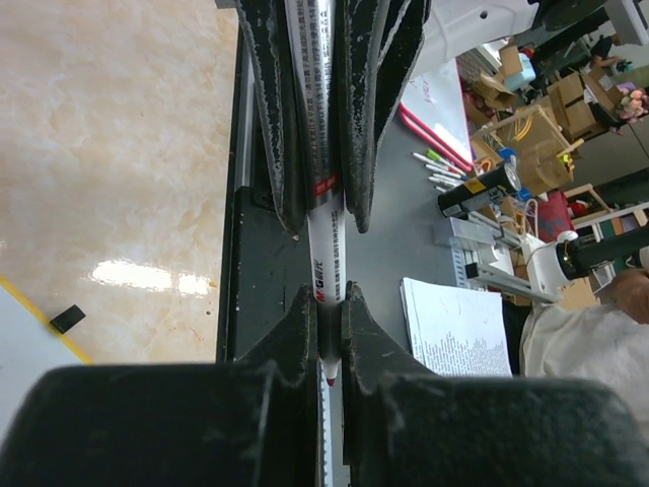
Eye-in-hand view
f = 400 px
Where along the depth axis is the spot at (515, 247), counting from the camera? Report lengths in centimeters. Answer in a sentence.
The spot at (515, 247) appears at a camera distance of 96.8 centimeters.
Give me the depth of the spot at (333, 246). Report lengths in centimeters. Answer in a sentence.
The camera is separated from the spot at (333, 246) by 11.2 centimeters.
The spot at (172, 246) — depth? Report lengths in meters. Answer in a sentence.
In this image, the depth of the spot at (172, 246) is roughly 0.399 meters.
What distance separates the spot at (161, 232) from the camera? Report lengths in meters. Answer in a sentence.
The z-distance from the camera to the spot at (161, 232) is 0.396 meters.
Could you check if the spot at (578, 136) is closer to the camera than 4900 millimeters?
Yes.
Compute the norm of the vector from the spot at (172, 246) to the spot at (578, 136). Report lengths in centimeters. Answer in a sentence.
The spot at (578, 136) lies at a distance from the spot at (172, 246) of about 404.9 centimeters.
